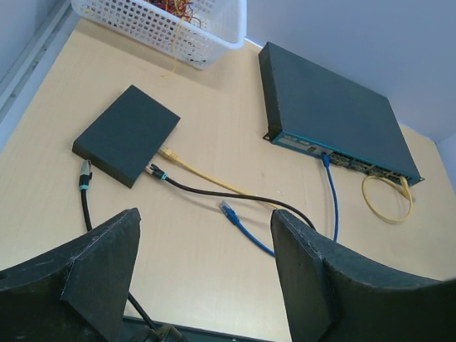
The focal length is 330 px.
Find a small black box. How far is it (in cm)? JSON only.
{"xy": [121, 142], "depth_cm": 47.4}
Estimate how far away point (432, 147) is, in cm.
105.2
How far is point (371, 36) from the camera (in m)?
0.807
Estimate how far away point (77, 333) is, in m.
0.085
